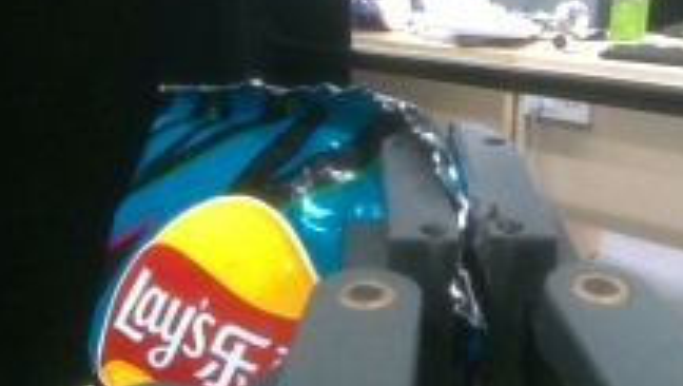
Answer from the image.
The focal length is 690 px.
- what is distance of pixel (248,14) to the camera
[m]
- 1.49 meters
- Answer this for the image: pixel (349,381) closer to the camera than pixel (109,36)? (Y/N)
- Y
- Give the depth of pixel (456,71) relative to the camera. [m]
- 1.29 meters
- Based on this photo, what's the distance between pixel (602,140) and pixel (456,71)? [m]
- 0.51 meters
